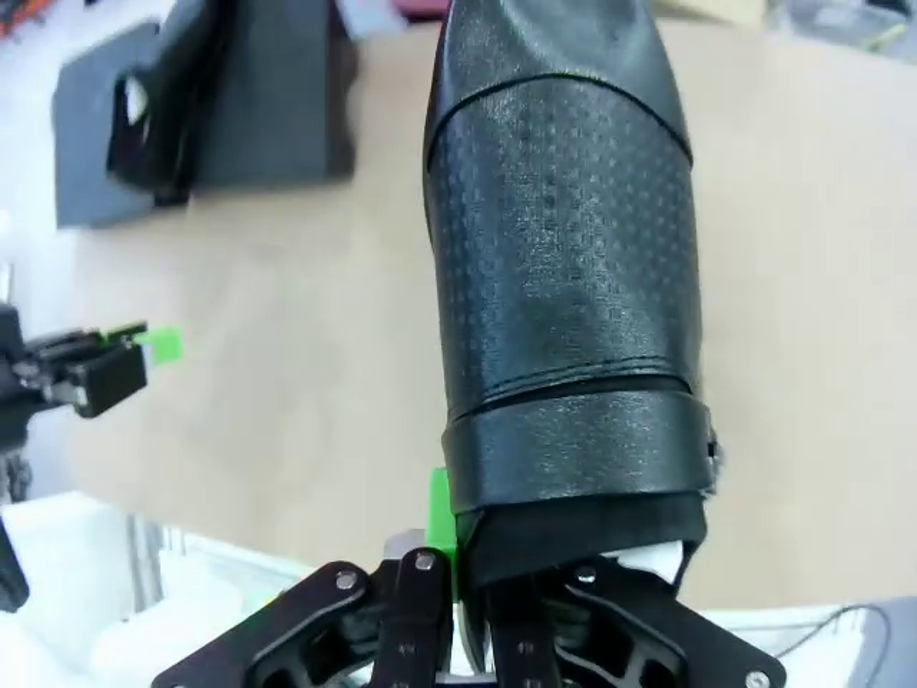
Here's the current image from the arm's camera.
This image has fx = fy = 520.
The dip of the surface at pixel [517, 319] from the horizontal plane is 12 degrees.
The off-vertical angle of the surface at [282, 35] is 74 degrees.
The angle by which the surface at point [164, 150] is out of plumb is 7 degrees.
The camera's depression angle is 77 degrees.
